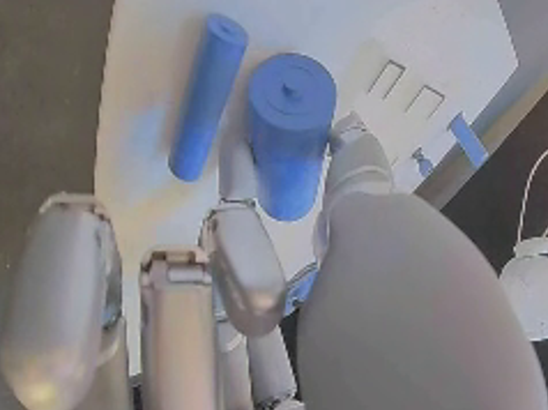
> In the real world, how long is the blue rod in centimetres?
5.0cm.
